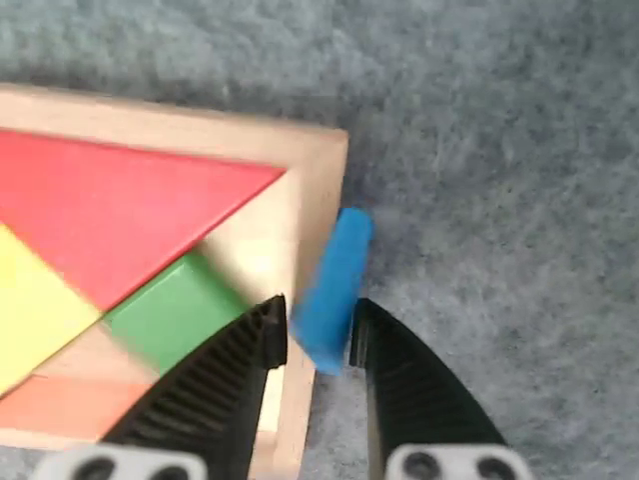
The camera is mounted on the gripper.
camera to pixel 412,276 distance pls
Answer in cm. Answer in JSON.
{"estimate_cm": 13.9}
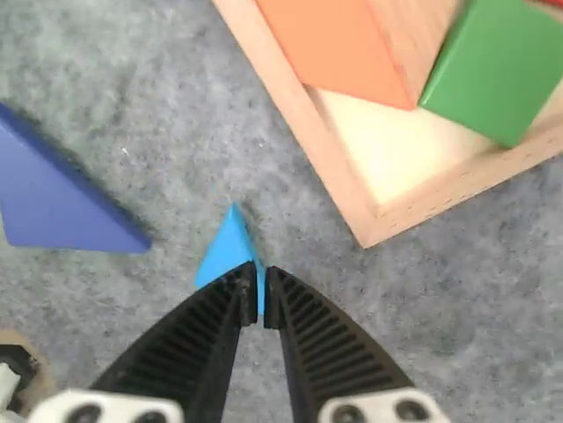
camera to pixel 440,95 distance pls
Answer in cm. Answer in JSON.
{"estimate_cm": 12.6}
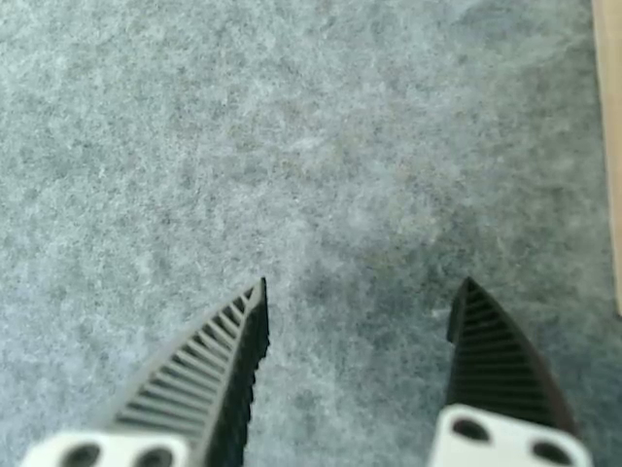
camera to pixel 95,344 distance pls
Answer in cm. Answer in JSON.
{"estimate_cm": 8.8}
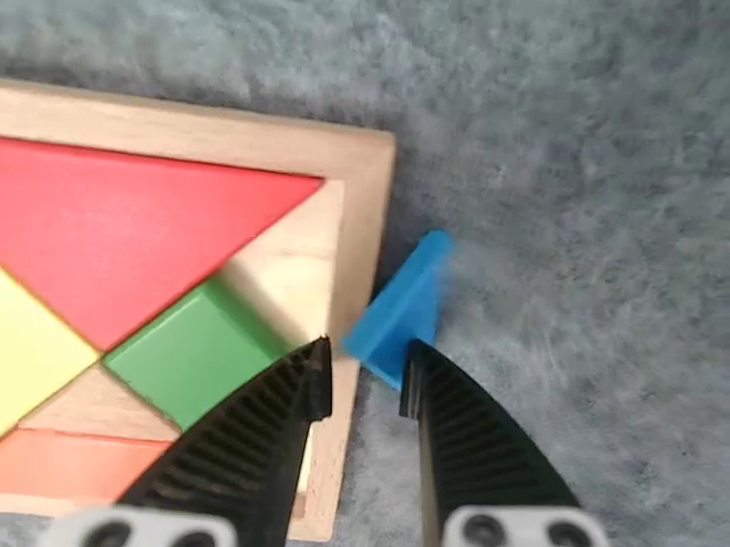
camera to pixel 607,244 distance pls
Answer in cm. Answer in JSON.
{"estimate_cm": 12.3}
